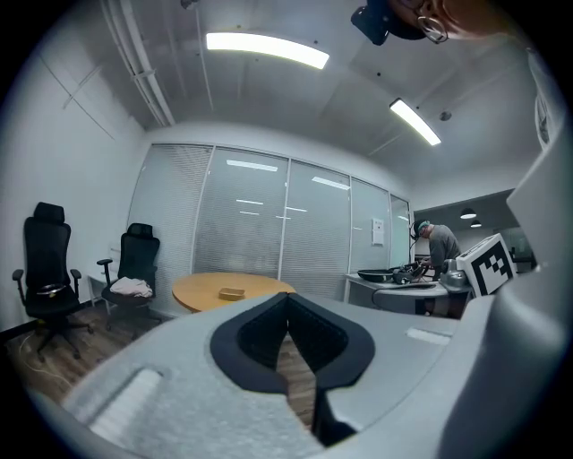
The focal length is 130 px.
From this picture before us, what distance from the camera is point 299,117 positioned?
6.865 ft

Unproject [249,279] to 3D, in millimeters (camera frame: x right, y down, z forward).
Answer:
(-385, 540, 1324)

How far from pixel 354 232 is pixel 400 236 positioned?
1.558m

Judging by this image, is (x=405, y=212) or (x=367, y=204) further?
(x=405, y=212)

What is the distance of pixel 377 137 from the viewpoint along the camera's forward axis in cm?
240.5

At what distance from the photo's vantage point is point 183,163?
4.961ft

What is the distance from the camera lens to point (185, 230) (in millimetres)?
1465

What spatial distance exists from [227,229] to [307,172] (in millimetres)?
1430

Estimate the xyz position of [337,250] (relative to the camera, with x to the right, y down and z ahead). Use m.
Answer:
(0.776, 0.357, 1.980)

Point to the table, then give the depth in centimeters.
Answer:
[201, 287], 86.8 centimeters

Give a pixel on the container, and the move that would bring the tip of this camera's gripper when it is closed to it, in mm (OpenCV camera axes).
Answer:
[233,292], offset (-371, 394, 725)

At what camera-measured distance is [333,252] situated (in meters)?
1.959

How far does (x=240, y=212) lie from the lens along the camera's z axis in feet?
5.480

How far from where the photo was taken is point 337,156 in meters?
2.228

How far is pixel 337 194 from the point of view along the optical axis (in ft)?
6.869

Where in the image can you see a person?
[440, 246]

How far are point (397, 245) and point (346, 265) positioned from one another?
1599 millimetres

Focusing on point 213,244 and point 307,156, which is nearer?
point 213,244

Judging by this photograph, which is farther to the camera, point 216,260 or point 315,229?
point 315,229

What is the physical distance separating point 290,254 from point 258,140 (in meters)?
1.769
